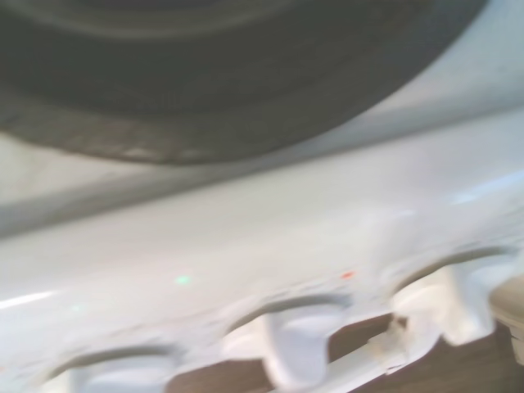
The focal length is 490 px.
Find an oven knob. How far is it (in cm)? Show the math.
Location: (129, 374)
Edge pixels: (60, 374), (175, 374)
Apparent size = 175 - 60 = 115 px
True size ≈ 4.6 cm
Depth = focal length · true size / apparent size = 490 · 4.6 / 115 = 19.6 cm
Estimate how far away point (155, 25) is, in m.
0.142
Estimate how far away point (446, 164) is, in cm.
14.7
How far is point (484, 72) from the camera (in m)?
0.155
